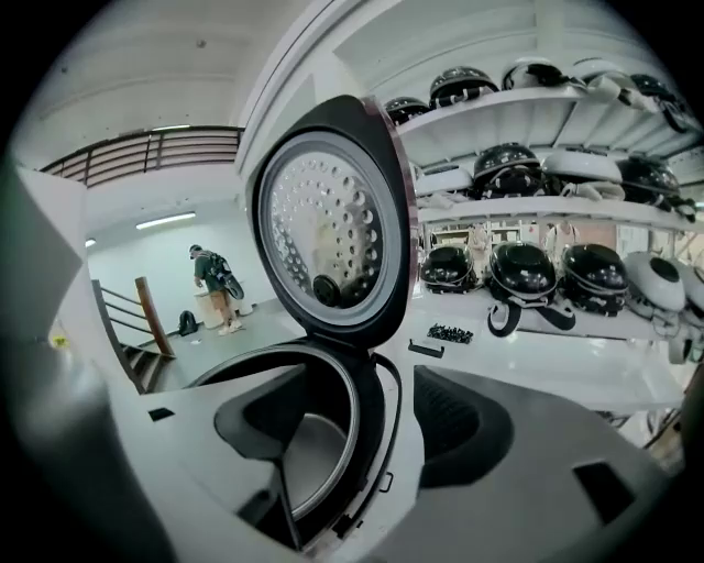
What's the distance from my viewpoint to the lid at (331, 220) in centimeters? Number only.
16.7
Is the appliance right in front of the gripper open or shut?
It is open.
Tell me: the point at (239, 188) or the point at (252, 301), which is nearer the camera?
point at (239, 188)
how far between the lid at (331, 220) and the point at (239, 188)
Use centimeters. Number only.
345.6
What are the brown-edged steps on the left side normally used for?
They are used for walking up or down between levels.
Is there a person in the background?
Yes, there is.
